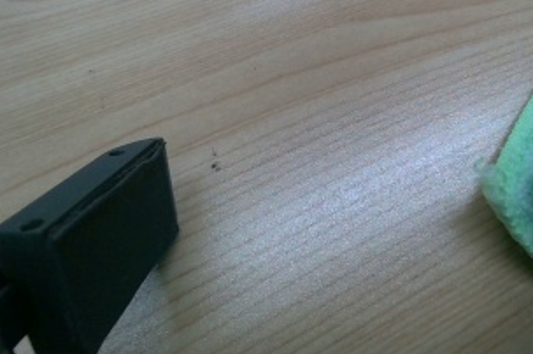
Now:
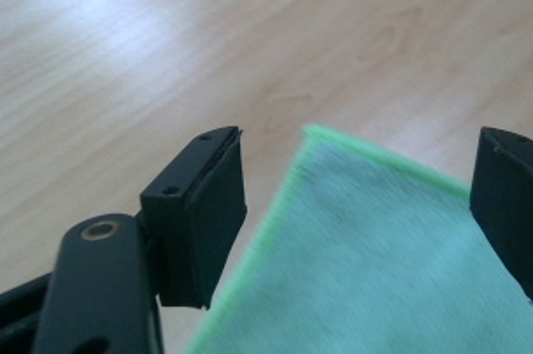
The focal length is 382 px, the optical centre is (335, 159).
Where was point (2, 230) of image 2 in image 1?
out of view
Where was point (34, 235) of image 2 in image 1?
out of view
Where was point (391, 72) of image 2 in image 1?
out of view
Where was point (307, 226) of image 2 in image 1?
out of view
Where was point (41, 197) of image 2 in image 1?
out of view
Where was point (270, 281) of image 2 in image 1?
out of view
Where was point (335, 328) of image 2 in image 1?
out of view
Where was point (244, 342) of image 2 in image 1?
out of view
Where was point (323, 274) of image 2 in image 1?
out of view
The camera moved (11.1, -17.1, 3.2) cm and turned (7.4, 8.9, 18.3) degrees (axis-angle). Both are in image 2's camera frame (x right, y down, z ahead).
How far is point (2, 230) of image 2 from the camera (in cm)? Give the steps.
In image 1: out of view, so can't triangulate
Depth ≈ 16.1 cm
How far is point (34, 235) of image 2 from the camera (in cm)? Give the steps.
In image 1: out of view, so can't triangulate
Depth ≈ 16.0 cm
